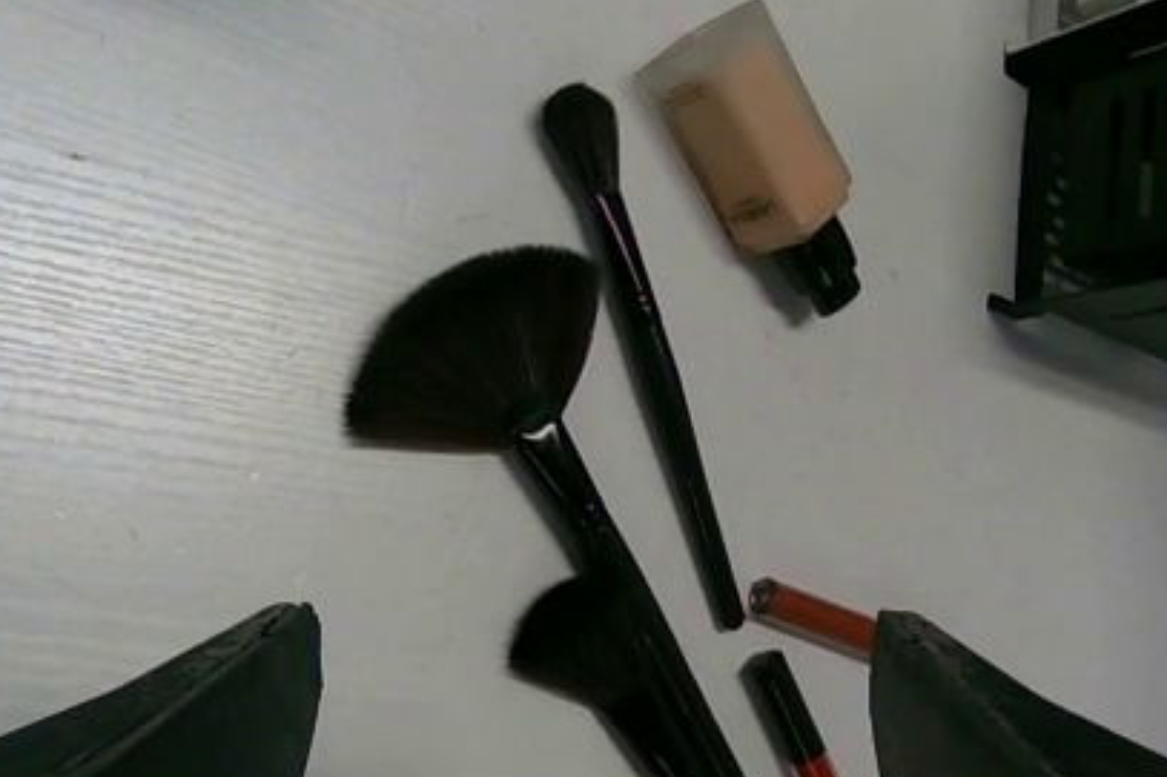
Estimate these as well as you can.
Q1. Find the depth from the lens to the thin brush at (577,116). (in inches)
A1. It's about 12.6 inches away.

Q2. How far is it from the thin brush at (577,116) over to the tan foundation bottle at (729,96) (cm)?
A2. Approximately 4.7 centimeters.

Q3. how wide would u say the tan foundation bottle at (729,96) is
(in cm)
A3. 4.1 centimeters

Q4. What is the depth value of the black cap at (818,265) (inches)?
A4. Somewhere near 14.4 inches.

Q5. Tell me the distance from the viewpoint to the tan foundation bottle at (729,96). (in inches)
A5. Depth: 13.0 inches.

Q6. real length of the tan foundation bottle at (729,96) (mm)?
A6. Around 97 millimeters long.

